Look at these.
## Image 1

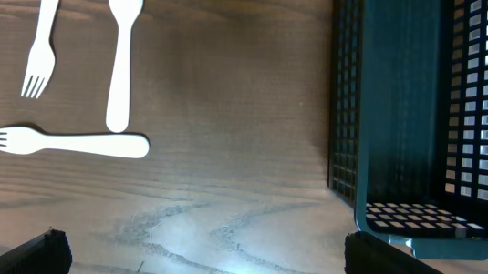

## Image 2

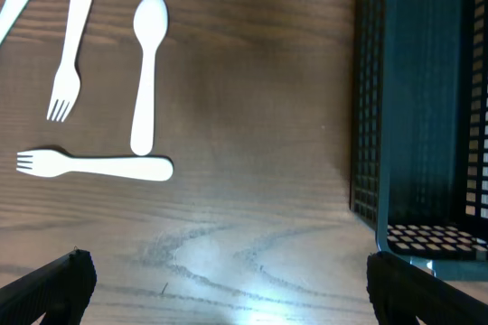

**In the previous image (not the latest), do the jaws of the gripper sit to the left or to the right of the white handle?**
right

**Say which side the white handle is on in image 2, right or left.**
left

